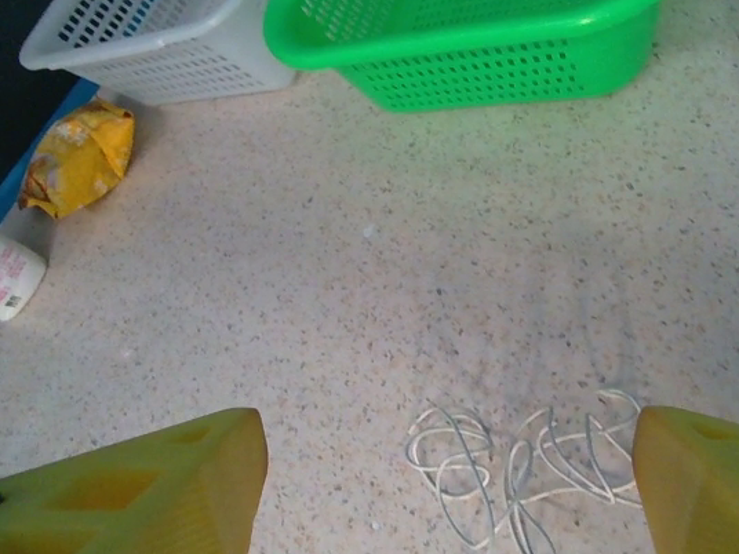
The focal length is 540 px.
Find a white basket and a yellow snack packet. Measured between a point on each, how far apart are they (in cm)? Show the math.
White basket: at (155, 17), depth ≈ 56.1 cm
Yellow snack packet: at (82, 157), depth ≈ 47.6 cm
Gap in the image plane ≈ 16.1 cm
Depth gap = 56.1 - 47.6 = 8.5 cm
Straight-line distance = sqrt(gap in the image plane^2 + depth gap^2) = sqrt(16.1^2 + 8.5^2) = 18.2 cm
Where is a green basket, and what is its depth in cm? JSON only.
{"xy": [446, 3], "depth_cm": 43.3}
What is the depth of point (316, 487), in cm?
28.9
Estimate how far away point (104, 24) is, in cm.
52.2
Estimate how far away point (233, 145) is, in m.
0.463
